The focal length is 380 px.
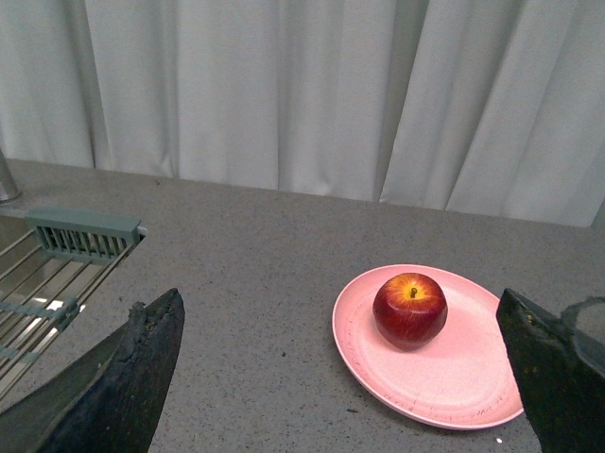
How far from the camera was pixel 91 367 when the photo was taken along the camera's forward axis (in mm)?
69

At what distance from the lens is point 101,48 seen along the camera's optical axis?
0.65m

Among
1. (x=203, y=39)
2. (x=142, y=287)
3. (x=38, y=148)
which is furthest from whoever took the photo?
(x=38, y=148)

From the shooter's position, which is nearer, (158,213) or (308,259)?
(308,259)

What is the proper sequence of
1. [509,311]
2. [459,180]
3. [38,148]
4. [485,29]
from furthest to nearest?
[38,148] → [459,180] → [485,29] → [509,311]

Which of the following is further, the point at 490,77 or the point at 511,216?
the point at 511,216

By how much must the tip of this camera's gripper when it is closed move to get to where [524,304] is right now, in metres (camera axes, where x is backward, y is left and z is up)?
(0.012, -0.043, 0.001)

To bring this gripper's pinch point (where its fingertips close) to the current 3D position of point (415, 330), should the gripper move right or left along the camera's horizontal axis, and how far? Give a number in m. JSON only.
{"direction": "right", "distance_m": 0.109}

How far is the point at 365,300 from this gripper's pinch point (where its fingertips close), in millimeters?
394

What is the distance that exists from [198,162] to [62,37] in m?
0.32

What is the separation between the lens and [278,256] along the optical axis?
22.78 inches

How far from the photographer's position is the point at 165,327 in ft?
0.28

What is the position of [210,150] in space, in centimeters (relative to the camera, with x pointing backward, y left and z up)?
(-74.0, 18.0, 16.0)

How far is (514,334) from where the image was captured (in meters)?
0.09

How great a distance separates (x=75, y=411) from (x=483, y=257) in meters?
0.63

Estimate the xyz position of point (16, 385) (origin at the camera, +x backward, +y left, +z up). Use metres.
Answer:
(-0.386, 0.294, -0.158)

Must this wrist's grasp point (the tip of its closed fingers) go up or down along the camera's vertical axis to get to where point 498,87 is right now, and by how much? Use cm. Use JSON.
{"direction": "up", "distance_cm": 24.0}

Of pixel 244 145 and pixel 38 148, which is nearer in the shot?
pixel 244 145

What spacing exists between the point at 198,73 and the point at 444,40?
1.332 ft

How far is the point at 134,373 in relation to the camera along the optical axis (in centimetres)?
7.4

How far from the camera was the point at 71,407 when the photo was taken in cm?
6.1

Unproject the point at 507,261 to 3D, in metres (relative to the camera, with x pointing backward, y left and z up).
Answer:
(-0.594, -0.325, -0.047)

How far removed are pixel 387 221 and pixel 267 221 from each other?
8.44 inches

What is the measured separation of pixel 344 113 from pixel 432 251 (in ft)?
0.90

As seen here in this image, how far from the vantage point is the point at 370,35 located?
574 mm

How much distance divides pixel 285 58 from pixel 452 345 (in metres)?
0.51

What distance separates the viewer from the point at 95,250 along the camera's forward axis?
66.6cm
